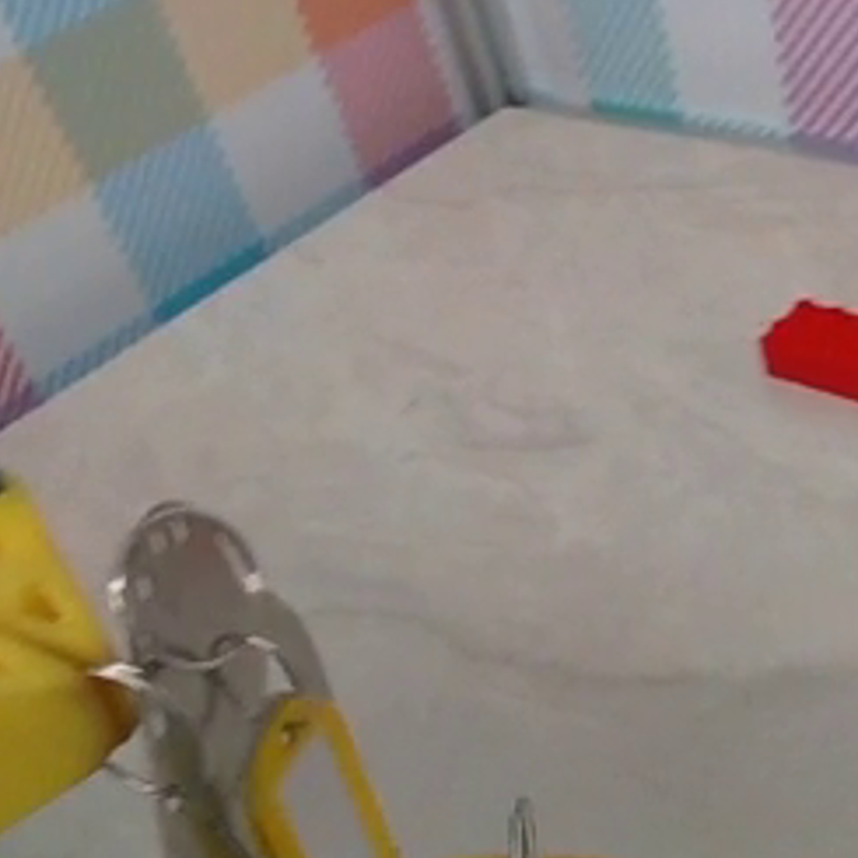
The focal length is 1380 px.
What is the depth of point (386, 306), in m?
0.743
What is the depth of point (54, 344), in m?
0.831
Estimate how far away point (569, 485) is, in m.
0.570
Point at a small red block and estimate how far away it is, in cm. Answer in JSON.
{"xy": [821, 348], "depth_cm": 56.3}
